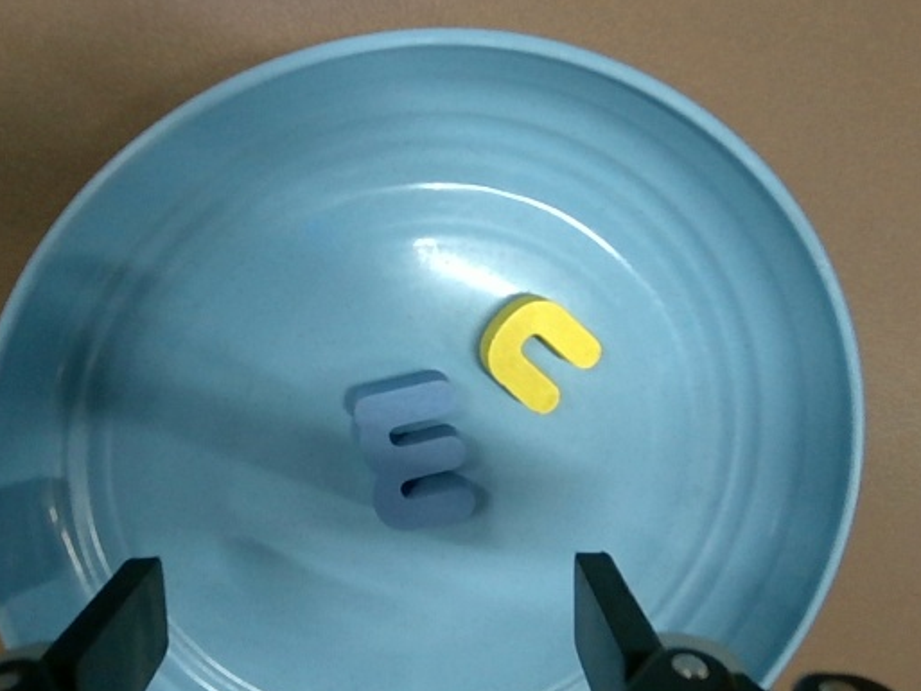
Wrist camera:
In the image, to point at the light blue plate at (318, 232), up or down for the end effector? Up.
Say whether the arm needs to shift left or right to align with the light blue plate. Left.
The yellow u-shaped letter, relative to the gripper: left side or right side? Right.
